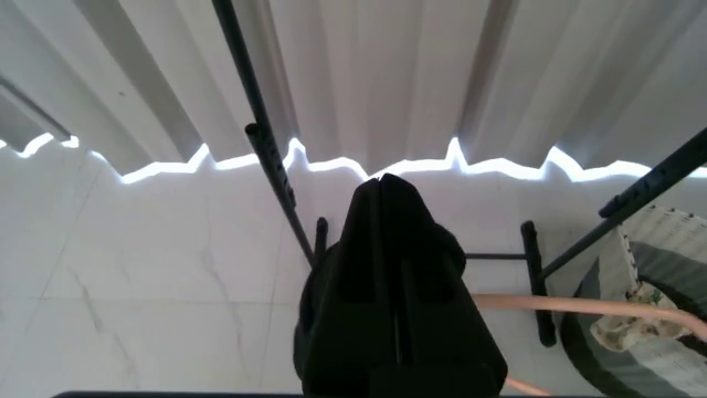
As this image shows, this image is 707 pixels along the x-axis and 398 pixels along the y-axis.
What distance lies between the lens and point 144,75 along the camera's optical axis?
1.019 m

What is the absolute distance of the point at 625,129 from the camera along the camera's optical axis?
1099 mm

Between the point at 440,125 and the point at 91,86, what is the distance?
1033mm

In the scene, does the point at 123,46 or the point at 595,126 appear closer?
the point at 123,46

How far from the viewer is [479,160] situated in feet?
4.232

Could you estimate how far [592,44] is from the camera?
85.5 cm

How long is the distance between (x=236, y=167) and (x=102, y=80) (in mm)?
503

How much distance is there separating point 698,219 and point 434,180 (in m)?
0.732

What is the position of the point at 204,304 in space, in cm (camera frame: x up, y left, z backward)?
(-33.2, 47.3, -116.4)

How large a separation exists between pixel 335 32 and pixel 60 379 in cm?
126.7

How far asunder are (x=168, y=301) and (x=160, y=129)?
0.574 m

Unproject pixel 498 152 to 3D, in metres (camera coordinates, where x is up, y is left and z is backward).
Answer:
(0.175, -0.516, -1.246)

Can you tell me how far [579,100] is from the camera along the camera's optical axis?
99.5 cm

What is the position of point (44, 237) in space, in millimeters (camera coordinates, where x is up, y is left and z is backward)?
(-126, 1117, -1299)

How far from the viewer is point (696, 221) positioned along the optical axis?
2.595 ft

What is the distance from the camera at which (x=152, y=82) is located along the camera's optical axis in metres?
1.046

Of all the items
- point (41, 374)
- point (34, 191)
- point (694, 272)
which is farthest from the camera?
point (34, 191)

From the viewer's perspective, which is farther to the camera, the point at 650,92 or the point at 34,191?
the point at 34,191

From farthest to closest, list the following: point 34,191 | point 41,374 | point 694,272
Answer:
point 34,191, point 41,374, point 694,272

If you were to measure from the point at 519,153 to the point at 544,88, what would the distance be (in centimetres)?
29.6

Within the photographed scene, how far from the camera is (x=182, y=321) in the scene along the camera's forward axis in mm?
1148

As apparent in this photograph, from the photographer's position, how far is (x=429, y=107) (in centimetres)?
107.3
